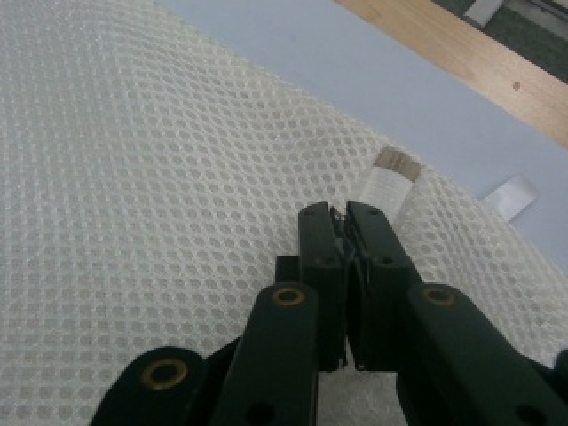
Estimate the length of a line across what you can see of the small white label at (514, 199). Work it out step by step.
Actual size ≈ 1.1 cm
Edges: (500, 185), (524, 209)
Apparent size = sqrt((524 - 500)^2 + (209 - 185)^2) = 34 px
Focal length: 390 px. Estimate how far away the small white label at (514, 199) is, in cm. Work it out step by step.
Depth = focal length * actual size / apparent size = 390 * 1.1 / 34 = 12.6 cm
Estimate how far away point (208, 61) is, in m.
0.119
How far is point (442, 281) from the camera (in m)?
0.092
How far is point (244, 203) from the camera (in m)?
0.097
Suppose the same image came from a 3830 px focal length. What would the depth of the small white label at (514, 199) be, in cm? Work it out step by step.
Depth = focal length * actual size / apparent size = 3830 * 1.1 / 34 = 123.9 cm
